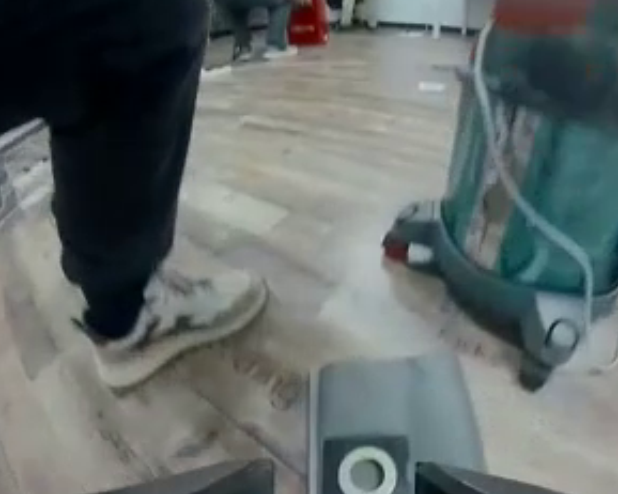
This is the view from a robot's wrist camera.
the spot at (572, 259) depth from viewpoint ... 308 mm.
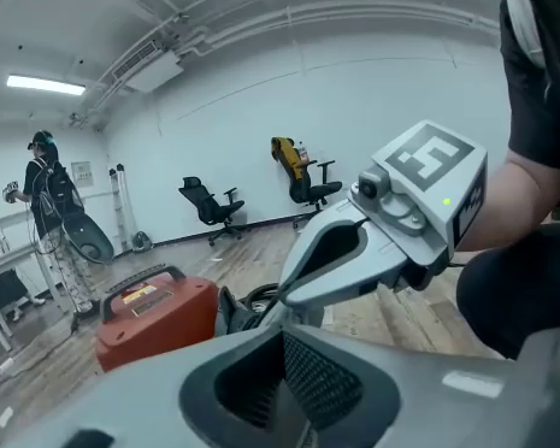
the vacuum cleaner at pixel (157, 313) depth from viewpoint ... 177 mm.
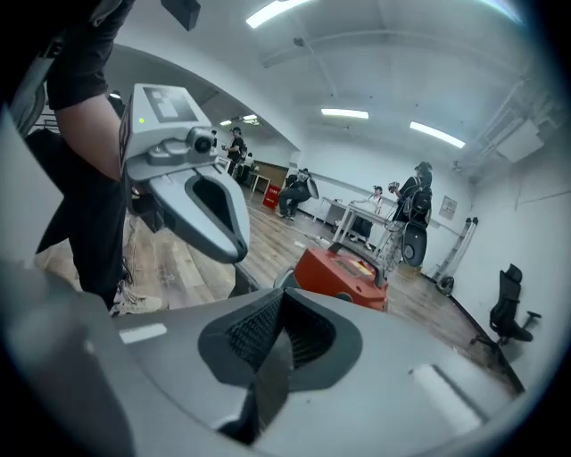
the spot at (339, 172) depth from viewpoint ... 4273 mm.
